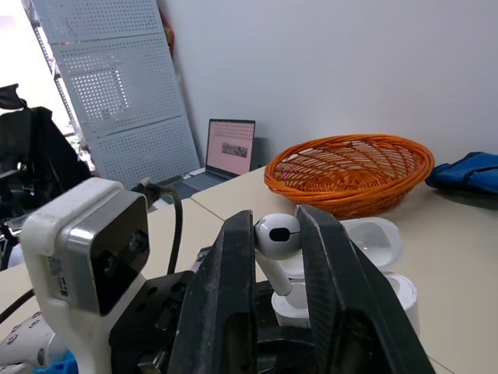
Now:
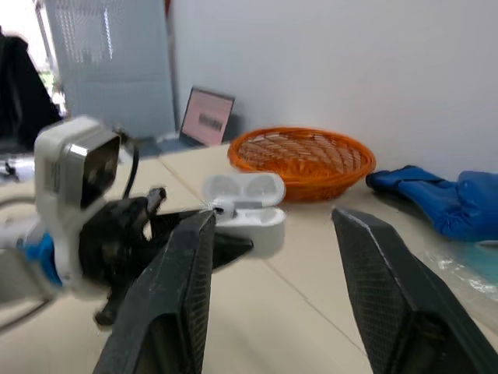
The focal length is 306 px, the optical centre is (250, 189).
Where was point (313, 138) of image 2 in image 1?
[350, 144]
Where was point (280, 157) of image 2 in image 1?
[319, 171]
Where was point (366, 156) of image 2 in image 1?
[420, 152]
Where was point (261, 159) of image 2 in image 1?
[299, 177]
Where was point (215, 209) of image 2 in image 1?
moved
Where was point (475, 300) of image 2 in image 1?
out of view
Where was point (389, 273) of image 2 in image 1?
on the gripper
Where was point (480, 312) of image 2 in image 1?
out of view
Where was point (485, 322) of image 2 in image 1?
out of view
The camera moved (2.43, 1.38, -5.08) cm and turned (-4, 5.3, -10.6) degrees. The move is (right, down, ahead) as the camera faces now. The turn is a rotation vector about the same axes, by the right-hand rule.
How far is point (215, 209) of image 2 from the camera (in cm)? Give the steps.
In image 1: it moved, so can't triangulate
Depth by eye ~ 18.7 cm
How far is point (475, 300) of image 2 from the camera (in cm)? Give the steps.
In image 1: out of view, so can't triangulate
Depth by eye ~ 33.6 cm
